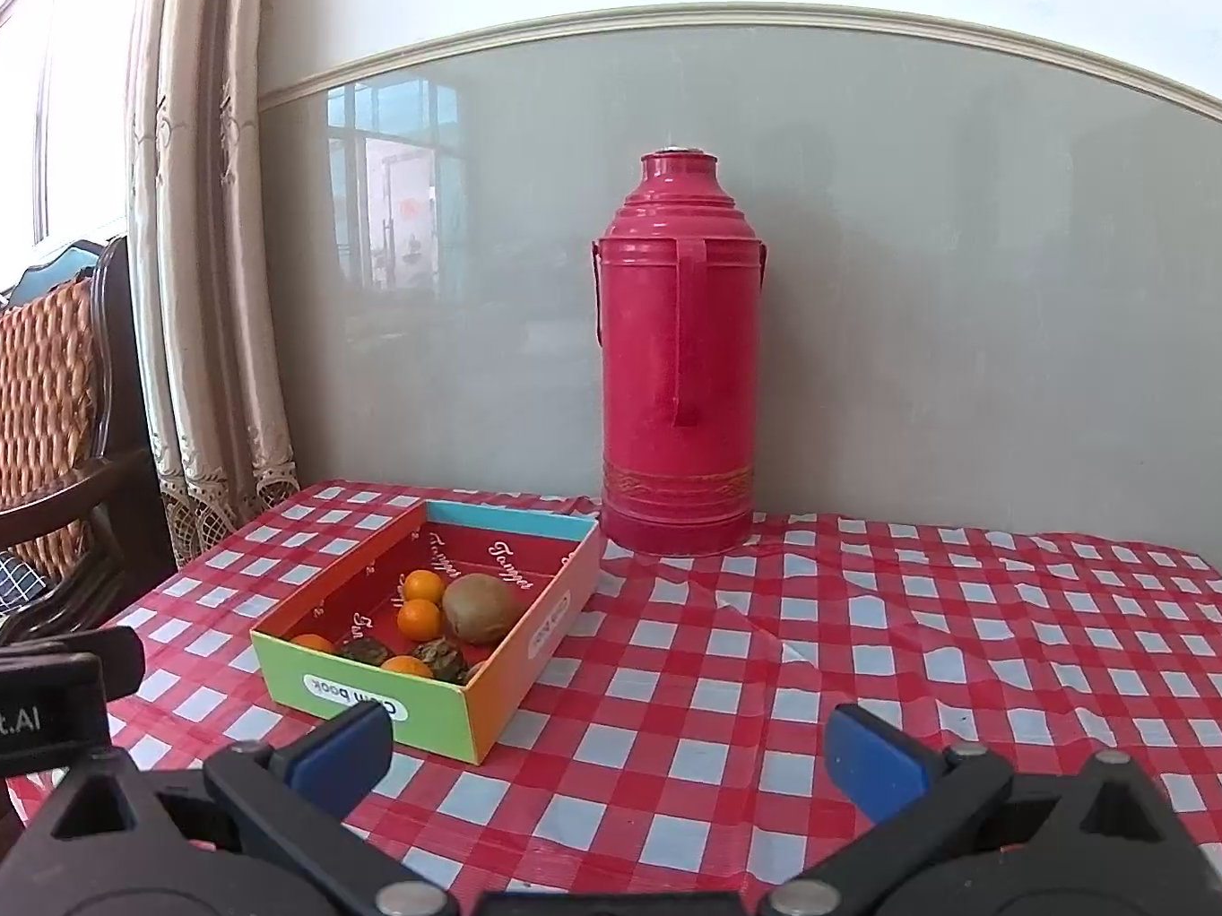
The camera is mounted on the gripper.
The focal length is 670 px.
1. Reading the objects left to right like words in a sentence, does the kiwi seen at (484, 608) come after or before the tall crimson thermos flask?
before
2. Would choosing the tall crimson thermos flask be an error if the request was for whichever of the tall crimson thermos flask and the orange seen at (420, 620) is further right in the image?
no
